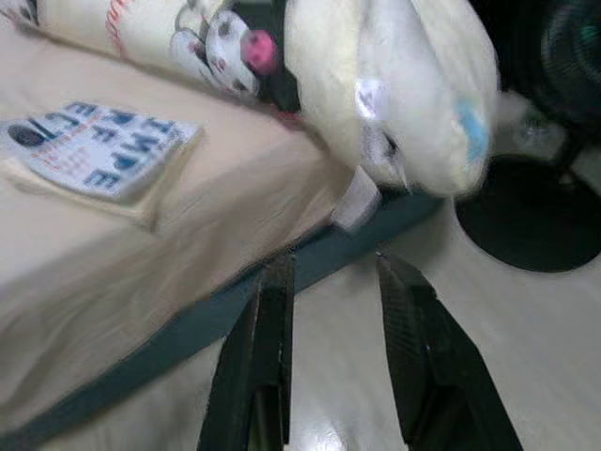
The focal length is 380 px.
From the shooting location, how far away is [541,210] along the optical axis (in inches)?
36.99

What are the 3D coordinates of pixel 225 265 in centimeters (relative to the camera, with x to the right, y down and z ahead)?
(-11.1, 6.5, 57.6)

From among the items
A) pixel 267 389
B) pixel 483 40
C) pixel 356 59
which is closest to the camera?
pixel 267 389

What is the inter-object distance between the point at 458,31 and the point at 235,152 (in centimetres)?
35.1

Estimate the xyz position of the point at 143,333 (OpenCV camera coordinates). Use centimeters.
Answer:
(-24.1, 17.0, 58.7)

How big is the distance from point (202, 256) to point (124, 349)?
20.8cm

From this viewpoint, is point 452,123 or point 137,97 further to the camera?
point 137,97

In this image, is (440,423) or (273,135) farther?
(273,135)

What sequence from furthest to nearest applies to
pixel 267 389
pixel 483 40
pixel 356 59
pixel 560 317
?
pixel 560 317, pixel 483 40, pixel 356 59, pixel 267 389

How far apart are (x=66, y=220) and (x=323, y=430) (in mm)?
574

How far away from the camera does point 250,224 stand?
542 mm

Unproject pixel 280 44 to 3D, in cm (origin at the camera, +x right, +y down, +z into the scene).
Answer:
(-2.3, -21.4, 45.7)

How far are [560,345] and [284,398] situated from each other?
0.942 m

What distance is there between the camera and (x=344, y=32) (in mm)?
429

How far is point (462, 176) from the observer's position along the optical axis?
0.453 meters

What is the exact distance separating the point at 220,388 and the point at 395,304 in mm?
47

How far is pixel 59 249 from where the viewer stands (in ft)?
1.463

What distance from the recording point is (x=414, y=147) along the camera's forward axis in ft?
1.433

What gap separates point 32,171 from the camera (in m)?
0.441

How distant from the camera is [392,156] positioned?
44.9 centimetres

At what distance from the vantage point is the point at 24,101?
1.983 feet

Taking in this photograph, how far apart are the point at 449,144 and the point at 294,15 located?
23.6 centimetres

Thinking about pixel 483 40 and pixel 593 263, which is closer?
pixel 483 40
